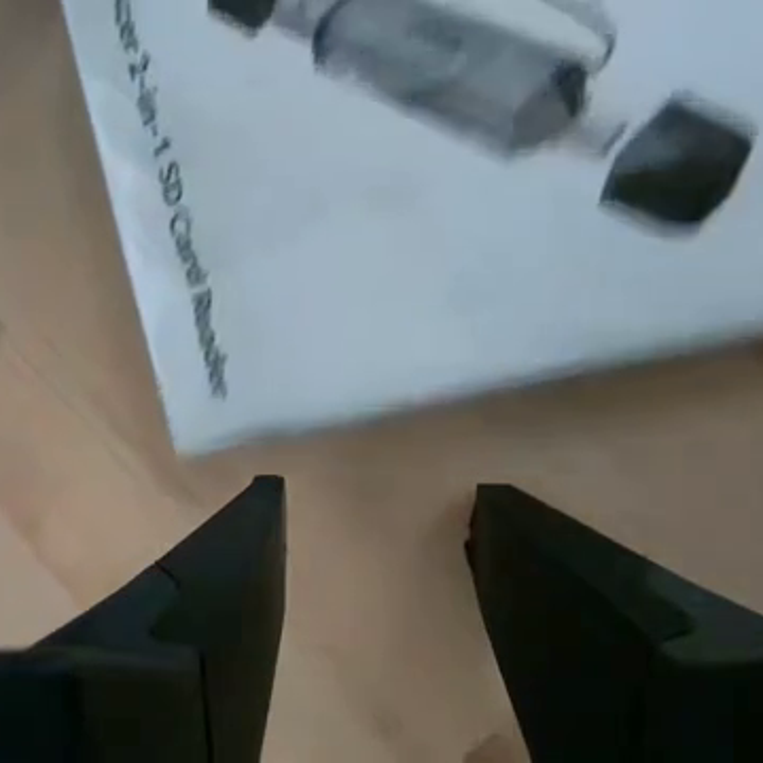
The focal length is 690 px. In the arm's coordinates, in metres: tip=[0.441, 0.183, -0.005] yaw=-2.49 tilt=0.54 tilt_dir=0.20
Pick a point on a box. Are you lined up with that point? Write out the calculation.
Box: pixel (463, 198)
Where the gripper would land: (390, 499)
Gap right in the picture ≈ 0.010 m
Gap up in the picture ≈ 0.046 m
Picture right, in the arm's axes = (cos(yaw), sin(yaw)) = (cos(-2.49), sin(-2.49)) = (-0.795, -0.606)
Picture up, in the arm's axes = (-sin(yaw), cos(yaw)) = (0.606, -0.795)
Move = gap right × picture right + gap up × picture up = 0.010 × (-0.795, -0.606) + 0.046 × (0.606, -0.795) = (0.020, -0.043) m
Goal = tip + move = (0.441, 0.183) + (0.020, -0.043) = (0.461, 0.140) m
Length of the move = √(0.020² + (-0.043)²) = 0.047 m
Lined up (within 0.02 m)? 0.047 ≥ 0.02, so no
